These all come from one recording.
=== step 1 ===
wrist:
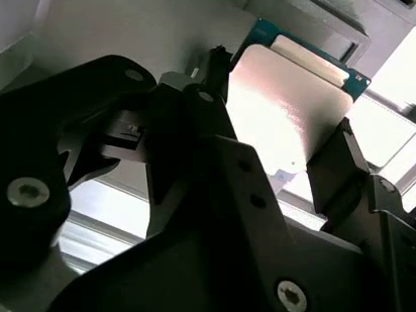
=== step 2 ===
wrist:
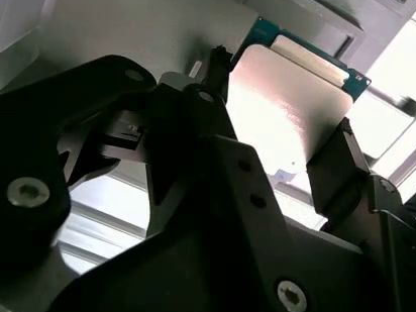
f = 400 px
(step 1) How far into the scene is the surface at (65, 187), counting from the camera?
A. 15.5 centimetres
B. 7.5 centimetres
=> B
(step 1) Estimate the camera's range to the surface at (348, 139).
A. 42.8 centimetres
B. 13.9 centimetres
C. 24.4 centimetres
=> B
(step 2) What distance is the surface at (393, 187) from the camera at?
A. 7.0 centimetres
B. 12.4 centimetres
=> B
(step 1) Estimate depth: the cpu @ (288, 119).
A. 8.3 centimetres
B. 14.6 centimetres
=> B
